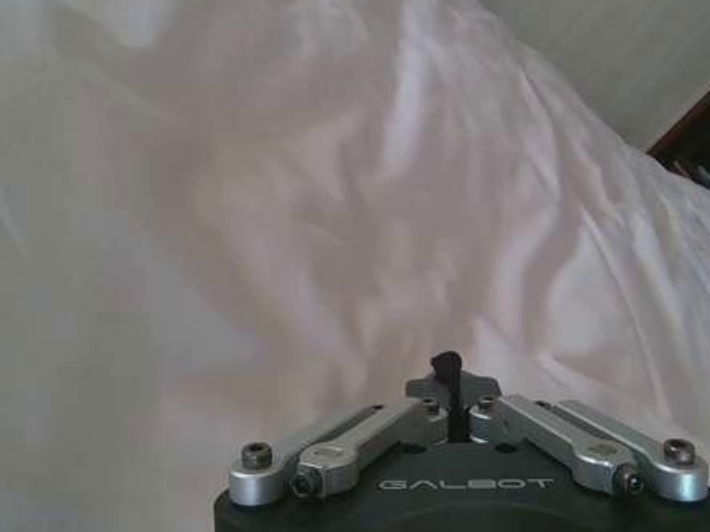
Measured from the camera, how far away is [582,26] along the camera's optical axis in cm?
314.8

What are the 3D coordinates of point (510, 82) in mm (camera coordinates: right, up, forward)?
(199, 236, 789)

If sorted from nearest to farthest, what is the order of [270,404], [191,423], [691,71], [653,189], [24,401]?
1. [24,401]
2. [191,423]
3. [270,404]
4. [653,189]
5. [691,71]

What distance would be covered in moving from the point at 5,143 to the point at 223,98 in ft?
0.44

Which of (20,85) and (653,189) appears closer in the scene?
(20,85)

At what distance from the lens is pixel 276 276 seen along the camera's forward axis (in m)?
0.24

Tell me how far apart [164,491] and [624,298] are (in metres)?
0.40

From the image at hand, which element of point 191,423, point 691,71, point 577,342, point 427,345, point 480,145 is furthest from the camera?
point 691,71

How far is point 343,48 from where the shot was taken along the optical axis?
0.48 m

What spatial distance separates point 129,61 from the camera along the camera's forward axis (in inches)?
10.05

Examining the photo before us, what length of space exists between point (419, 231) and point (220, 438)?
0.21 m

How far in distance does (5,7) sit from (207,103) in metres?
0.09

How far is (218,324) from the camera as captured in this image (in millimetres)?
208

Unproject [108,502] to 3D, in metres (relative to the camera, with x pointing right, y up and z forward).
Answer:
(-0.055, -0.053, 0.148)

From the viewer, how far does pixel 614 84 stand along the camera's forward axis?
3.29 m

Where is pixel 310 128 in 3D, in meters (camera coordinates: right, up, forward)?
(-0.024, 0.076, 0.352)

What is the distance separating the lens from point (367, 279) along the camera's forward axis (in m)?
0.29

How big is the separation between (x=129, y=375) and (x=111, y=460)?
0.079 feet

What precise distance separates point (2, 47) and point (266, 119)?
13.8 cm

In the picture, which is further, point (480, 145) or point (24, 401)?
point (480, 145)

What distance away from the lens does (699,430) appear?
0.39m

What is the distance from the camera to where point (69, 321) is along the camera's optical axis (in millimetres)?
167

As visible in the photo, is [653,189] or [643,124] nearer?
[653,189]
